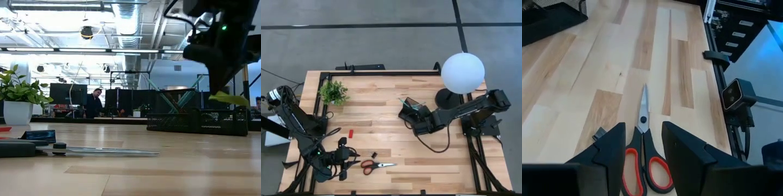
left/right shift for the scissors @ <649, 148> - right by 0.8 inches
fingertip plane to the scissors @ <649, 148> - 4.7 inches
vertical end effector jog to the scissors @ <649, 148> in wrist frame - down by 3.9 inches
